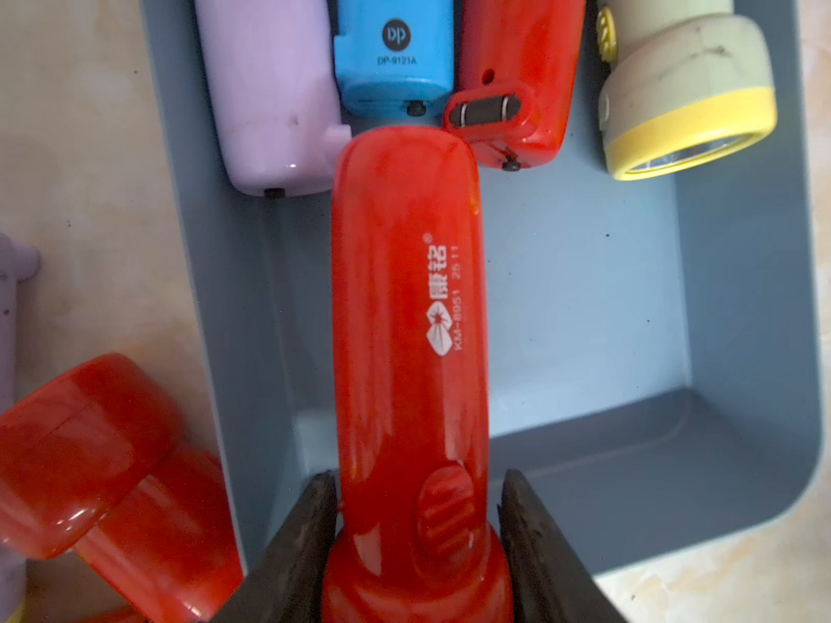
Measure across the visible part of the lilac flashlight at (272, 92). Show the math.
True span: about 3.3 cm
Opposite edges: (212, 104), (334, 81)
Span in pixels = sqrt((334 - 212)^2 + (104 - 81)^2) = 124 px
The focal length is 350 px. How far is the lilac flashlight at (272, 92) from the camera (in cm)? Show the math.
Depth = focal length * true span / span in pixels = 350 * 3.3 / 124 = 9.3 cm
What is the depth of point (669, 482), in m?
0.129
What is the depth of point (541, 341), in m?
0.136
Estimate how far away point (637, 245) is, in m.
0.140
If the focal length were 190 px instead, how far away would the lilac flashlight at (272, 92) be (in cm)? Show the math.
Depth = focal length * true span / span in pixels = 190 * 3.3 / 124 = 5.1 cm
